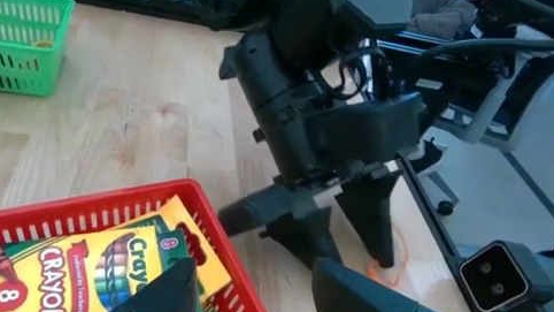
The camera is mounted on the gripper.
**In the wrist cam, what up/down offset separates the end effector's pointing axis from the red basket near (81, 288) (inches)?**
2.0 down

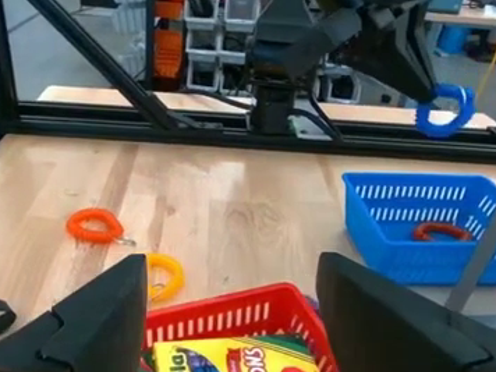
**In the wrist cam, what up/down offset separates the end effector's pointing axis from the red basket near (220, 325) (inches)?**
5.3 down

